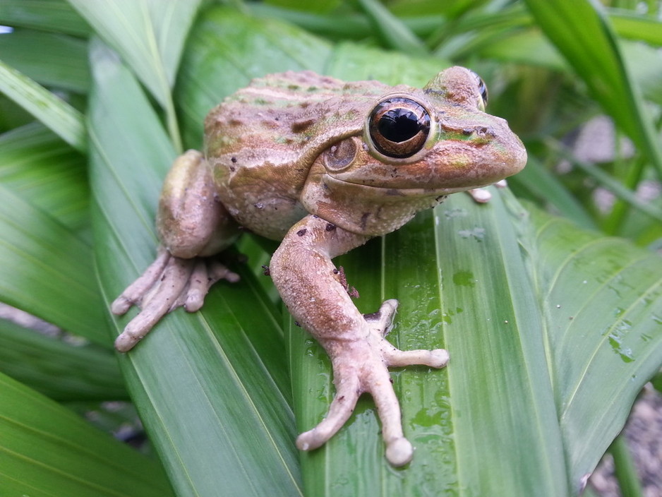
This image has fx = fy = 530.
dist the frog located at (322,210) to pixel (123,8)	6.0 cm
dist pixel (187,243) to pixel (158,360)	1.8 cm
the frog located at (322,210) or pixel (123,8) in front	the frog located at (322,210)
